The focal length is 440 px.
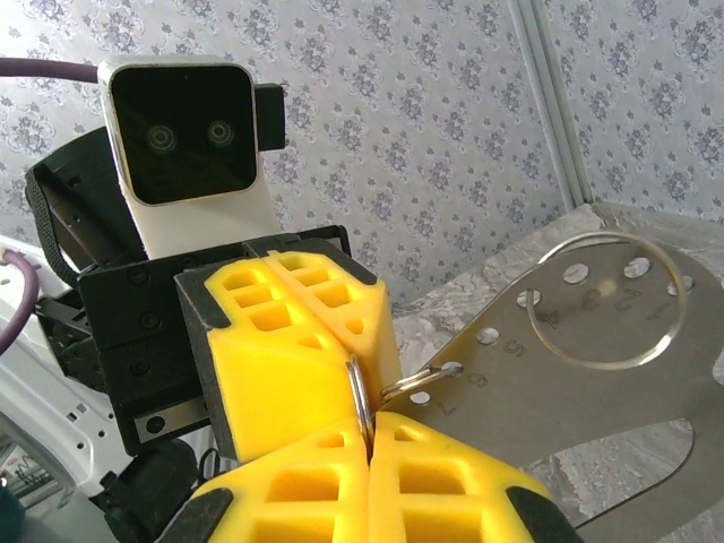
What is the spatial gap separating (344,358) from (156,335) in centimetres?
8.1

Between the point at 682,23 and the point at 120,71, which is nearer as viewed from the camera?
the point at 120,71

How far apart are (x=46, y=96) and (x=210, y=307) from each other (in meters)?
0.66

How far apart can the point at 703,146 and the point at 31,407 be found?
82.0 centimetres

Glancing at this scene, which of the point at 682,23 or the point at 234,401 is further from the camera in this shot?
the point at 682,23

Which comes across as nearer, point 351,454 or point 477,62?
point 351,454

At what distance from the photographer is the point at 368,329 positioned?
0.10 m

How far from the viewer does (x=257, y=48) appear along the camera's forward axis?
2.106 ft

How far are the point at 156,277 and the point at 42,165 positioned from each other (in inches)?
4.09

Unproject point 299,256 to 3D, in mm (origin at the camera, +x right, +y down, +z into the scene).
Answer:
(-21, -5, 142)

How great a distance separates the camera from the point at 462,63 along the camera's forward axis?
0.73 meters

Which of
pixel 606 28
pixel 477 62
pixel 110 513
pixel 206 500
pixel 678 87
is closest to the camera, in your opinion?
pixel 206 500

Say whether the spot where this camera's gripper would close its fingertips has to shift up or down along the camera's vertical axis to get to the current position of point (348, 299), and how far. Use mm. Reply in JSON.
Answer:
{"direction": "up", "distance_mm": 28}

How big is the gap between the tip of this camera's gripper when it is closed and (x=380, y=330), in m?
0.03

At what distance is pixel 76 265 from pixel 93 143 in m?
0.07

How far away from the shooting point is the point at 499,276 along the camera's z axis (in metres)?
0.71

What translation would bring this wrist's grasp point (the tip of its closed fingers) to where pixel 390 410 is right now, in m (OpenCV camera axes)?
(0.005, -0.003, 0.010)

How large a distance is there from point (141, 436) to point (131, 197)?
0.265ft

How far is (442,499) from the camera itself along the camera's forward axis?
6.1 centimetres

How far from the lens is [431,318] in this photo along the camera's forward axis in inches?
27.32

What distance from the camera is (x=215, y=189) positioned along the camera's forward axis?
15.2 centimetres

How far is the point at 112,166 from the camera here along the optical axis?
200 millimetres

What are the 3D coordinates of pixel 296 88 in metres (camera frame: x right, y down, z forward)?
(-0.102, -0.280, 0.673)

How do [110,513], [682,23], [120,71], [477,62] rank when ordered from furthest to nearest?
[477,62], [682,23], [110,513], [120,71]

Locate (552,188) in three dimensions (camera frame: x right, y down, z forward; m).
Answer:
(0.363, -0.161, 0.845)

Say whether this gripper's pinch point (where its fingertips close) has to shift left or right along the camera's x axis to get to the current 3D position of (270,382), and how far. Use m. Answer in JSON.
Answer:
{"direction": "left", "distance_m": 0.022}

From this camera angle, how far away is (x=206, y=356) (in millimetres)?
111
